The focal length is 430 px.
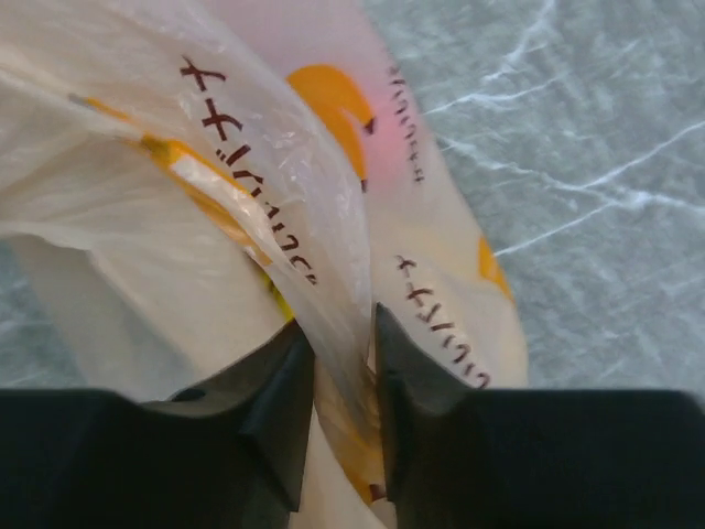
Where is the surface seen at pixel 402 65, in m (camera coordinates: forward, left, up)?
(0.270, -0.026, 0.123)

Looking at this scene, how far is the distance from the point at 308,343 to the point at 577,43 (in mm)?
289

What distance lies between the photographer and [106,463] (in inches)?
1.30

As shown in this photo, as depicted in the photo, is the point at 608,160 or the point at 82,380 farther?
the point at 608,160

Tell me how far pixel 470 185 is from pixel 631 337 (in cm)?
18.1

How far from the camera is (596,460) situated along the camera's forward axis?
0.100ft

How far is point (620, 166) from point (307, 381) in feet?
0.979

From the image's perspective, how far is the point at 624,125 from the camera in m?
0.304

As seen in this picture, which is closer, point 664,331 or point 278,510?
point 278,510

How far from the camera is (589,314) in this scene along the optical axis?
32.3 cm

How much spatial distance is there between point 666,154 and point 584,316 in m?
0.133

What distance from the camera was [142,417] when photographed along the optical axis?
0.038 metres

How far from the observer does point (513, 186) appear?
0.296 m

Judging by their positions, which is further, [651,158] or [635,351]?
[635,351]

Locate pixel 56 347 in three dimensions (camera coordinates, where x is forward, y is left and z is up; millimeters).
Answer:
(259, 184, -51)

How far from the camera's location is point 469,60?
0.278 meters

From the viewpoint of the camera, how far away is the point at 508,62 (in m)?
0.282

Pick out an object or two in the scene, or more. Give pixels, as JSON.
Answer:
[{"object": "plastic bag", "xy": [166, 209]}]
